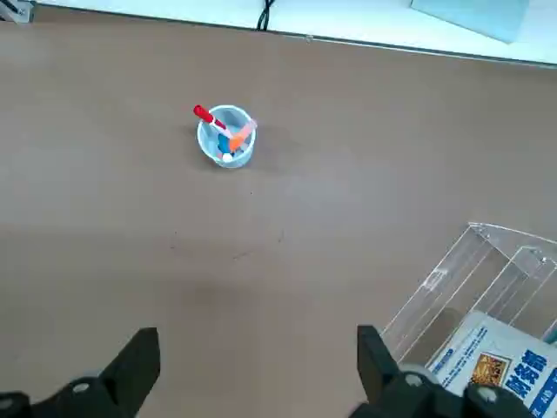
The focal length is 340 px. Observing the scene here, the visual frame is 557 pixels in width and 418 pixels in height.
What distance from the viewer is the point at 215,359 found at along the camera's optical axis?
24.28 inches

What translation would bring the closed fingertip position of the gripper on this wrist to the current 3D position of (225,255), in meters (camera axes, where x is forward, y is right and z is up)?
(0.465, -0.090, -0.028)

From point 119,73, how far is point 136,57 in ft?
0.142

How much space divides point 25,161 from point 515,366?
84.7 cm

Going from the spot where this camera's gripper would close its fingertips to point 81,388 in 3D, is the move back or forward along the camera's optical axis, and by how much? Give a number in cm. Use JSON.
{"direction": "back", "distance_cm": 5.8}

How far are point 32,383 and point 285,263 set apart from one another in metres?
0.502

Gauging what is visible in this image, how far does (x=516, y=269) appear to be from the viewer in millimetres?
641

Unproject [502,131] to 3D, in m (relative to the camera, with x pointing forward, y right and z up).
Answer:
(0.645, 0.431, 0.152)

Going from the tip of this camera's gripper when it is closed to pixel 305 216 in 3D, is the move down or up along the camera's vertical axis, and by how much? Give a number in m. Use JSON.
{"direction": "up", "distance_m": 0.044}

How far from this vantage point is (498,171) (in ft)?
2.114

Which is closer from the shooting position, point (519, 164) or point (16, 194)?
point (16, 194)

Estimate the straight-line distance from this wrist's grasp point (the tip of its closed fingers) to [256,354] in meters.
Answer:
0.512

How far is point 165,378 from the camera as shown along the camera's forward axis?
612mm

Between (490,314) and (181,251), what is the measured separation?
0.595 m

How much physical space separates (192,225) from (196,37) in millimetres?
350

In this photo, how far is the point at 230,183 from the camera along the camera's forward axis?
623 millimetres

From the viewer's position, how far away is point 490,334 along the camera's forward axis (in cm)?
50.0

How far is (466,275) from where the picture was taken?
2.091 feet

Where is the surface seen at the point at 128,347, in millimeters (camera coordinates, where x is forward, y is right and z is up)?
(123, -56, -51)

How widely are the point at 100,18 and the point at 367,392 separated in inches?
29.35

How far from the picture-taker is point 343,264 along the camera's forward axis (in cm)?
63.0

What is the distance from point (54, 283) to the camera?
1.989ft

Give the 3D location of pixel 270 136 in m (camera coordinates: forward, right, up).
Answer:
(0.628, -0.018, 0.138)
